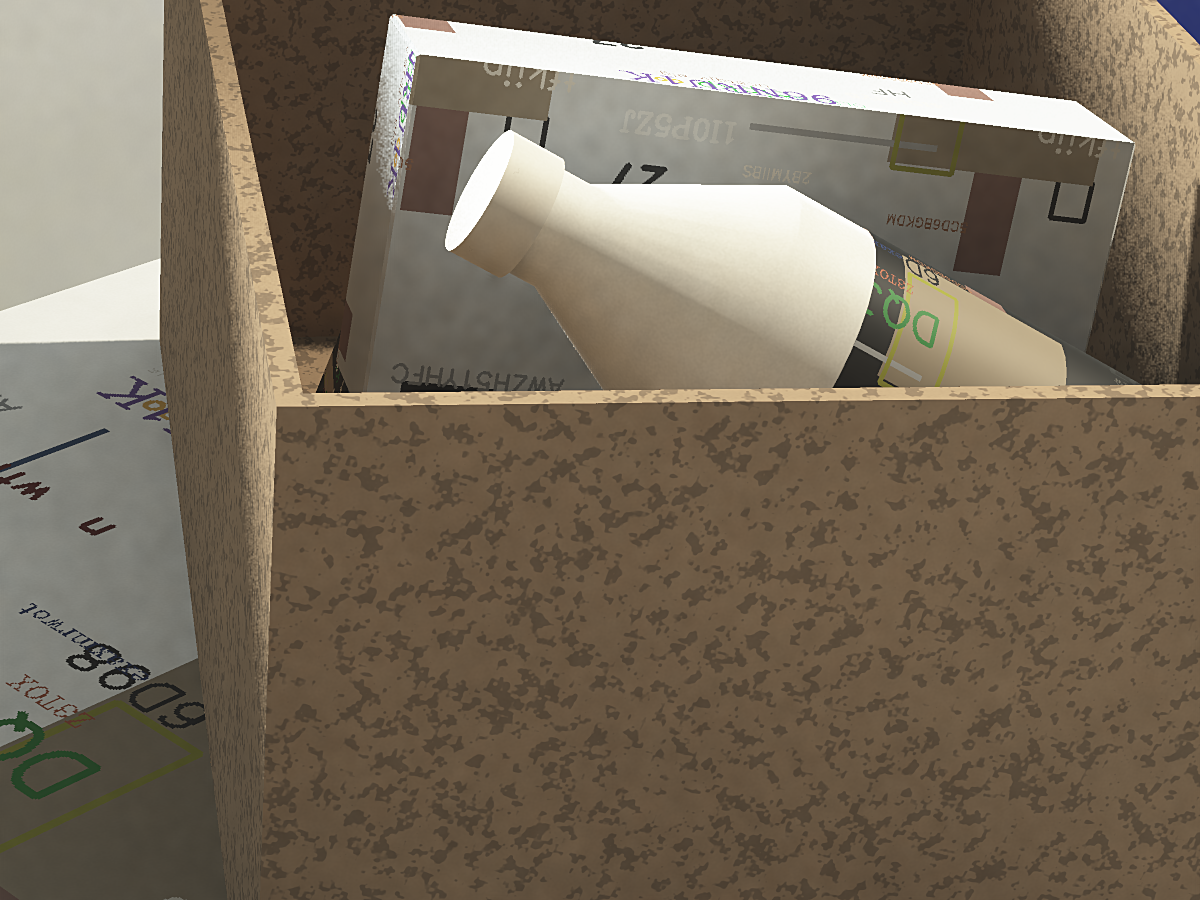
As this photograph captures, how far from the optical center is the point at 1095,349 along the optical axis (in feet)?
2.871

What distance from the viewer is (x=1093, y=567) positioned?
63.6 centimetres

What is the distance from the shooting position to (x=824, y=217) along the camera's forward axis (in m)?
0.687

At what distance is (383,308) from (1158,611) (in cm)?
20.4

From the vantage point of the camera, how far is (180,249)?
876 mm

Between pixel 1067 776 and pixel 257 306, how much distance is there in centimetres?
20.0

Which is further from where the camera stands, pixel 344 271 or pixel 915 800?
pixel 344 271

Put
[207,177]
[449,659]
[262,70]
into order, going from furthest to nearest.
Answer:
[262,70], [207,177], [449,659]

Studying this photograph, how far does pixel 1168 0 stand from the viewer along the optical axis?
1237mm

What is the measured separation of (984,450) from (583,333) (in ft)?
0.351

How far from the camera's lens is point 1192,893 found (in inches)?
26.86

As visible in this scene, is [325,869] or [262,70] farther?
[262,70]

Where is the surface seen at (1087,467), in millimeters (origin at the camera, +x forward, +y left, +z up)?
(624, -99, -4)

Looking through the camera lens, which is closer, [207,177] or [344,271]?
[207,177]

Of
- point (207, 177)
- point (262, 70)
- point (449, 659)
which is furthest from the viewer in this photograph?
point (262, 70)

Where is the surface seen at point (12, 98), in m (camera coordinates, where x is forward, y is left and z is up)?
(1.096, 0.209, 0.125)

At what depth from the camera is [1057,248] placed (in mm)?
771

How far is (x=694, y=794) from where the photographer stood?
2.118ft

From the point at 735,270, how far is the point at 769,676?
0.305 ft

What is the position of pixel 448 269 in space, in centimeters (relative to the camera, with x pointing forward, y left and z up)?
(73.8, 3.6, 4.3)

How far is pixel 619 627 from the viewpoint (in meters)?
0.623

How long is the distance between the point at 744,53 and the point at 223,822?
1.141 ft

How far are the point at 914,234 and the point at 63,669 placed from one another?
0.251 meters
